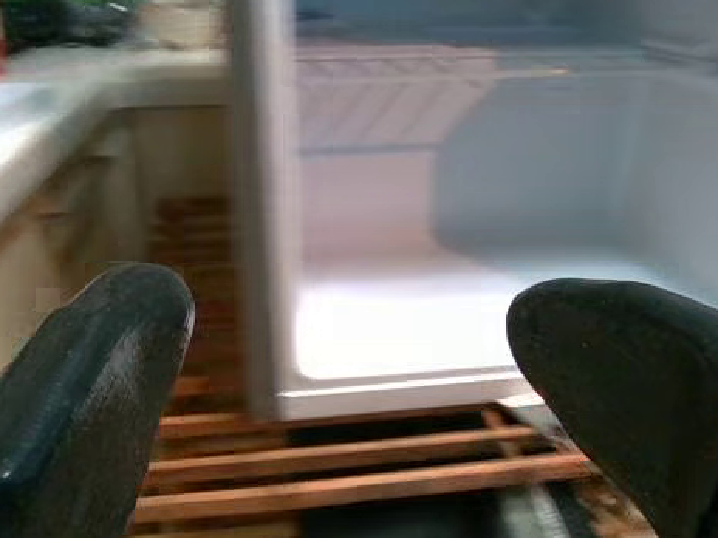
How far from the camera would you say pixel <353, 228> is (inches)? 22.8
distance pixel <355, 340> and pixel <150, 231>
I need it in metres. 0.467
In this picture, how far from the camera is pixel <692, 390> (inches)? 2.7
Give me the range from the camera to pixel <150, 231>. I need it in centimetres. 83.2
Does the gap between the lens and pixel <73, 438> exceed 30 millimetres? yes
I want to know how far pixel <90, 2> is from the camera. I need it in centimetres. 95.2
